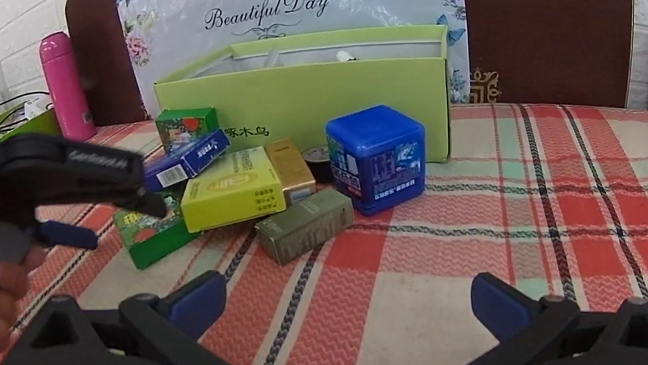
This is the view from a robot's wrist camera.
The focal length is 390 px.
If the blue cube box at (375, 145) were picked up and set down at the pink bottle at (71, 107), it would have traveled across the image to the left.
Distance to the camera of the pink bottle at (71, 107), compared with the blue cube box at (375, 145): farther.
